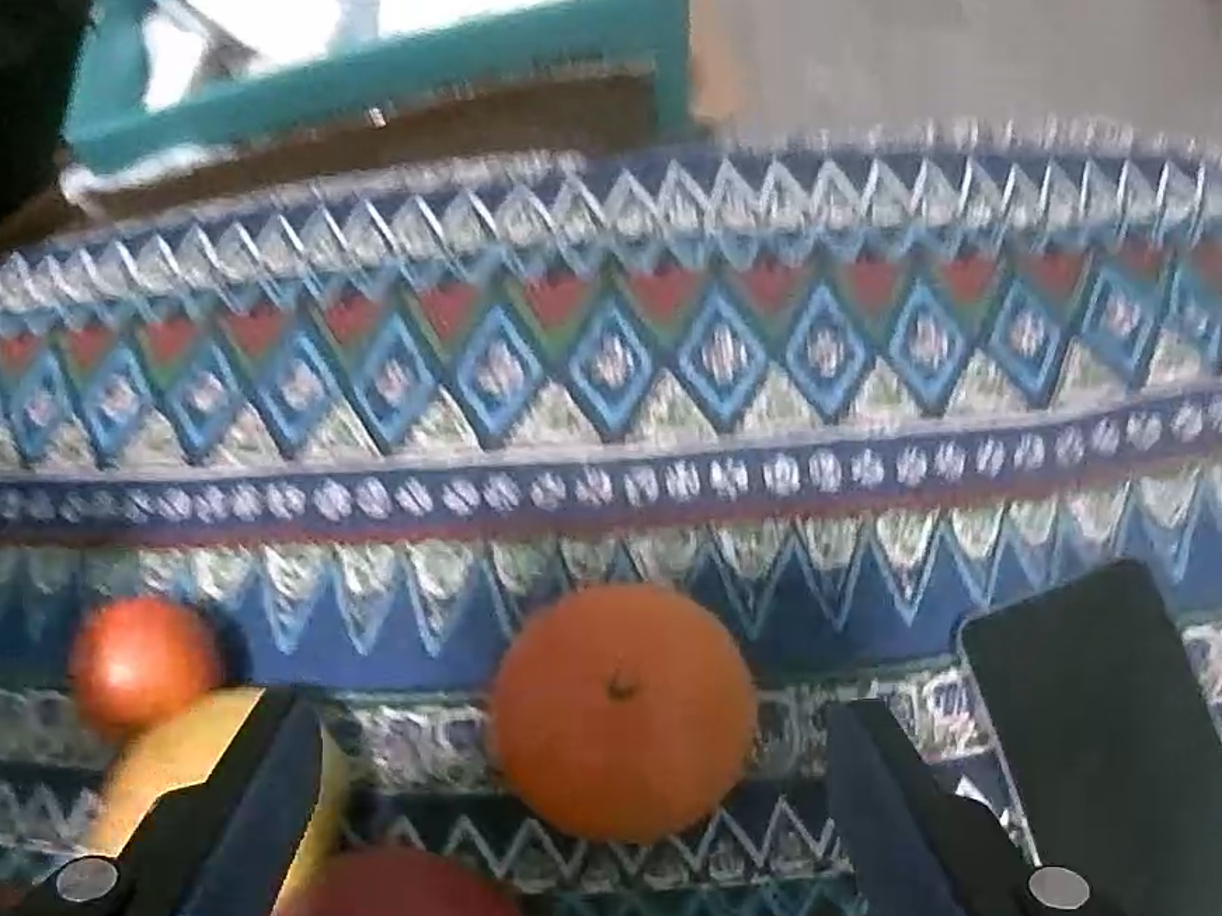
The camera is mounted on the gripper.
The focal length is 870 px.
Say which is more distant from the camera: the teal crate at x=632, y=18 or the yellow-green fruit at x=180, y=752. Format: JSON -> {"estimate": "teal crate"}
